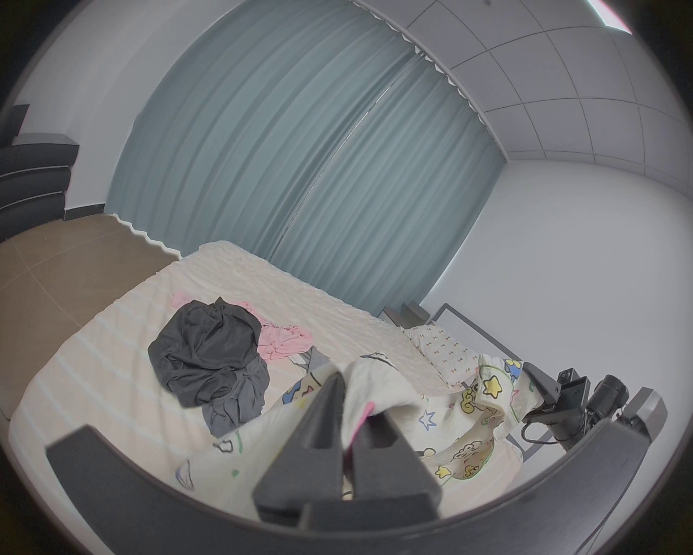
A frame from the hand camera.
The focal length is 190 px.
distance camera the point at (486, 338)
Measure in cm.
It's roughly 125.9cm from the lens.
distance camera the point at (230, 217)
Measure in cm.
It's roughly 126.4cm from the lens.
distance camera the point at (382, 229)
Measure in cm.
It's roughly 163.0cm from the lens.
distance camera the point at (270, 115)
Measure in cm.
It's roughly 105.4cm from the lens.
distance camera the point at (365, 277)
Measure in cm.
It's roughly 176.1cm from the lens.
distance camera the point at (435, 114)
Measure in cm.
It's roughly 131.3cm from the lens.
